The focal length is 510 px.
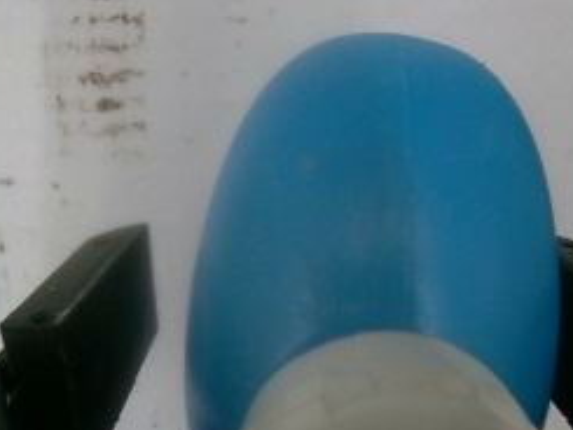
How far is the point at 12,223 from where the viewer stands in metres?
0.233

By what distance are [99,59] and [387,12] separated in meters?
0.121

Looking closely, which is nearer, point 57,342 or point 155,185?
point 57,342

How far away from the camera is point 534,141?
217mm

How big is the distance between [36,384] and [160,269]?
166mm

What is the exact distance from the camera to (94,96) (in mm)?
219

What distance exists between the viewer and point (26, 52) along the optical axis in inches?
8.52

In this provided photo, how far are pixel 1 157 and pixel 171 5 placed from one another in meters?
0.102

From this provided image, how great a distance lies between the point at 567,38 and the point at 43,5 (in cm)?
21.5

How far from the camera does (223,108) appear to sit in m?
0.219

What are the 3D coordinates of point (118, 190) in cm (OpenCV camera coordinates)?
(-7.6, -1.1, 22.8)

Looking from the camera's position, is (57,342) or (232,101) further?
(232,101)

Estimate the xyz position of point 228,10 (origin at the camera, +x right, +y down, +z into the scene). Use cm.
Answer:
(-2.4, -8.3, 21.1)

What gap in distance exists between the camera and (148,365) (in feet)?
0.808

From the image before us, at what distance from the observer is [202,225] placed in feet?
0.759

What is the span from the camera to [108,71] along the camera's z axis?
217 mm

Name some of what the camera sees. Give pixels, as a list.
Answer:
- bottle [373,241]

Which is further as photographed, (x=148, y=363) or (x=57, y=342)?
(x=148, y=363)
